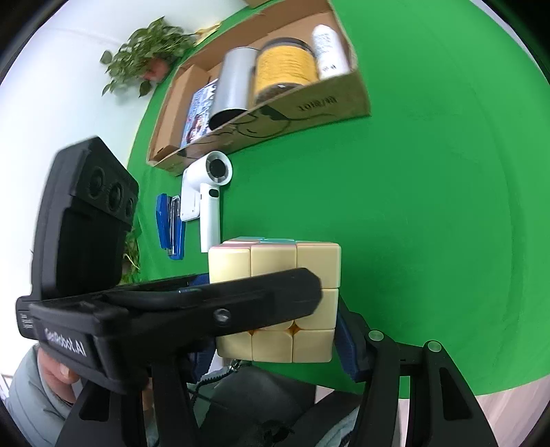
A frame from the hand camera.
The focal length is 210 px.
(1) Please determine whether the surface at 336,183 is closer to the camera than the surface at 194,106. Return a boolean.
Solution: True
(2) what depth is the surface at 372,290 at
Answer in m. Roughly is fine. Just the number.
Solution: 0.21
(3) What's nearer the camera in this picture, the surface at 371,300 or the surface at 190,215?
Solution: surface at 371,300
